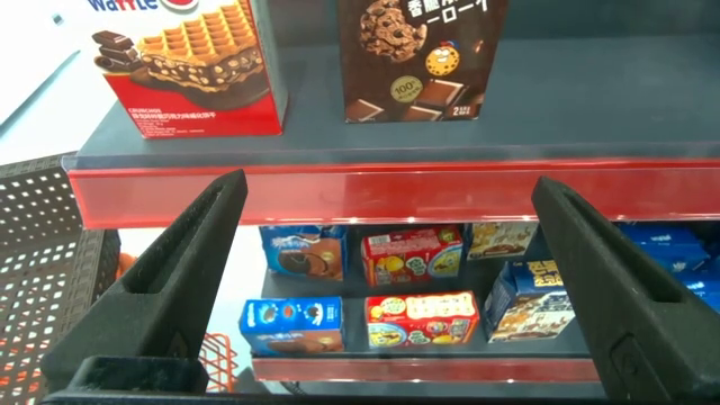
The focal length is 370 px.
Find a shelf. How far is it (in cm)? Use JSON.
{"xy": [585, 101], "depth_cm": 25.1}
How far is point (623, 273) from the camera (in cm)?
8.5
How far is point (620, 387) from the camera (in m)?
0.08
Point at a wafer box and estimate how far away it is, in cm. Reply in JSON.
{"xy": [185, 68], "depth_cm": 20.6}
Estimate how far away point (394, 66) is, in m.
0.21
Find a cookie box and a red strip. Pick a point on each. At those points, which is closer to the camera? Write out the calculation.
Cookie box: pixel (422, 56), depth: about 20.9 cm
Red strip: pixel (371, 208), depth: about 23.6 cm
Depths: 20.9 < 23.6
Closer: cookie box
